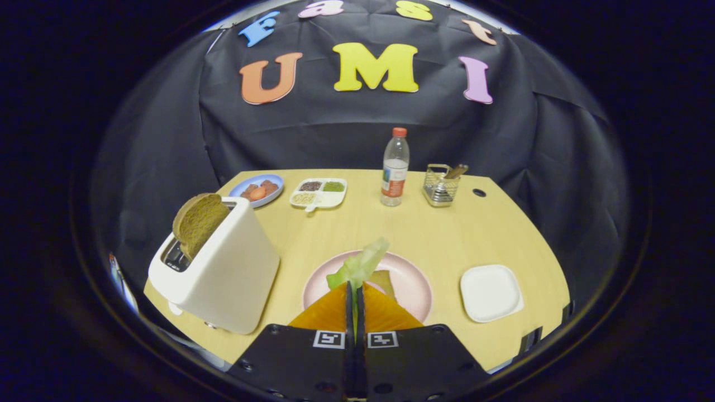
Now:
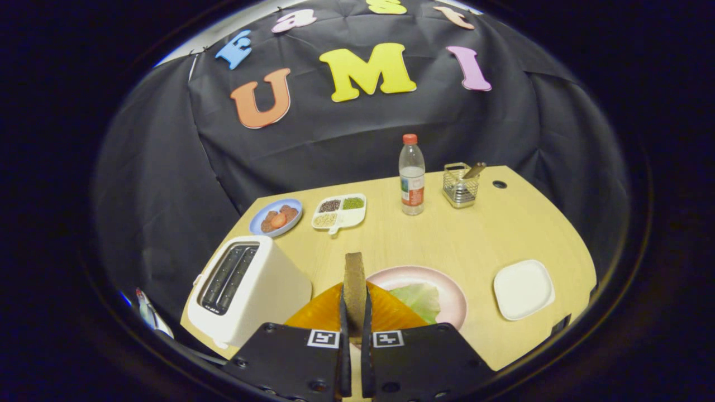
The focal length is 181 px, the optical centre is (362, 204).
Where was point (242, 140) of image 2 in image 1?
[238, 114]
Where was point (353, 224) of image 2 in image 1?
[330, 205]
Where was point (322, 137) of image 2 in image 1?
[316, 122]
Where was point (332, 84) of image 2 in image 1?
[338, 73]
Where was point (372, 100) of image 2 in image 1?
[372, 95]
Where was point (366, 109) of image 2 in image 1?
[364, 102]
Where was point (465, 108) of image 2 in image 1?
[461, 117]
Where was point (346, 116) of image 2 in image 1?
[343, 106]
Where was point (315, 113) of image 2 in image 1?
[314, 98]
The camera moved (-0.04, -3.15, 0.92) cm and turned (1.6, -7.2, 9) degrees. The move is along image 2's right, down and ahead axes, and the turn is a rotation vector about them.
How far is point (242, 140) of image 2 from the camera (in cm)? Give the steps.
Same point in image 1: (238, 114)
Lens distortion: too large to triangulate
Depth ≈ 66.3 cm
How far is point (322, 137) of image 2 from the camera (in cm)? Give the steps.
Same point in image 1: (316, 122)
Lens distortion: too large to triangulate
Depth ≈ 71.0 cm
